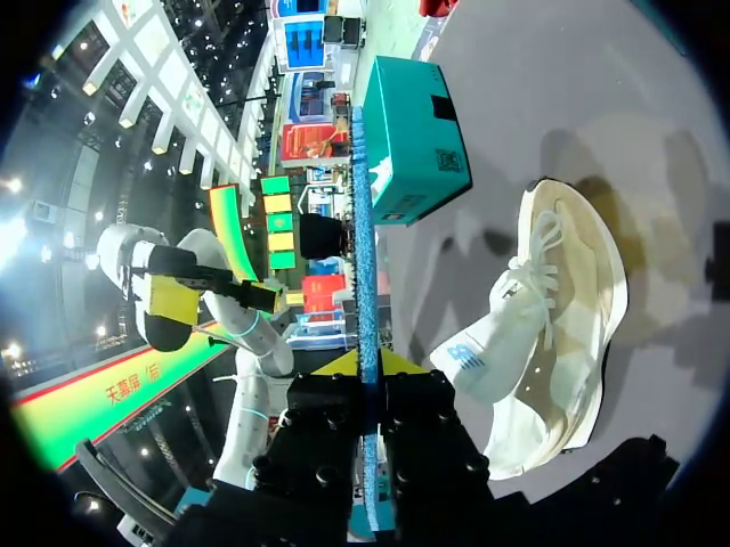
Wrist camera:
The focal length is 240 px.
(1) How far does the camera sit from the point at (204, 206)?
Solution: roughly 588.0 cm
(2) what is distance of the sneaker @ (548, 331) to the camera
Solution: roughly 13.2 cm
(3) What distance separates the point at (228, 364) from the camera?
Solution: roughly 596.4 cm
